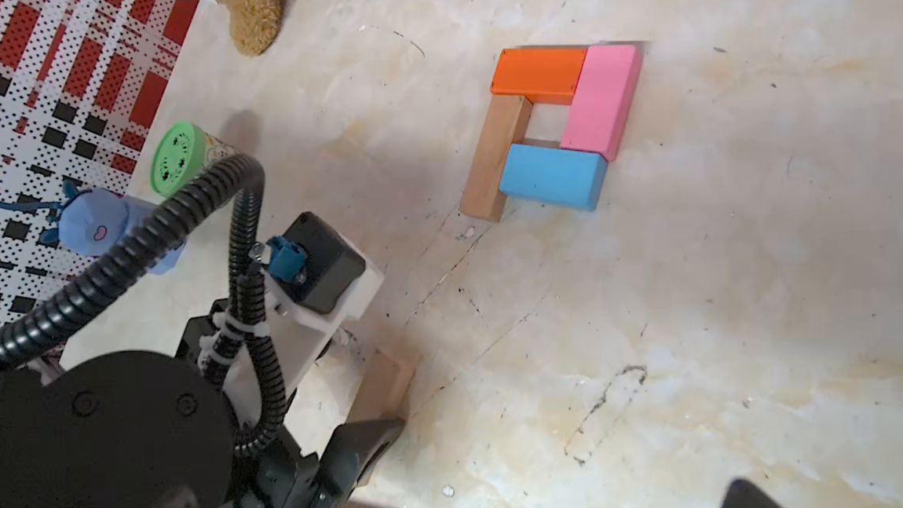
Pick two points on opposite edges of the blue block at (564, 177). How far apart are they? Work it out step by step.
True span ≈ 5.9 cm
Opposite edges: (505, 166), (601, 184)
Span in pixels = sqrt((601 - 505)^2 + (184 - 166)^2) = 98 px
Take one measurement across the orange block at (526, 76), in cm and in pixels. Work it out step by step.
True span ≈ 5.5 cm
Opposite edges: (494, 76), (579, 76)
Span in pixels = 579 - 494 = 85 px
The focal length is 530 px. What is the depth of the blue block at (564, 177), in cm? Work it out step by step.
Depth = focal length * true span / span in pixels = 530 * 5.9 / 98 = 31.9 cm
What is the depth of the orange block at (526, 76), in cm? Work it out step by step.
Depth = focal length * true span / span in pixels = 530 * 5.5 / 85 = 34.3 cm
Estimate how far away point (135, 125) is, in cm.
70.0
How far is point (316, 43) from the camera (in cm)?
49.3
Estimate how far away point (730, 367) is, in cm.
24.0
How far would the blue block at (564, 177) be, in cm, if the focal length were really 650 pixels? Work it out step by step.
Depth = focal length * true span / span in pixels = 650 * 5.9 / 98 = 39.1 cm
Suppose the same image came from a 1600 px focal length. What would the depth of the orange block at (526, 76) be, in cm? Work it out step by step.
Depth = focal length * true span / span in pixels = 1600 * 5.5 / 85 = 103.5 cm
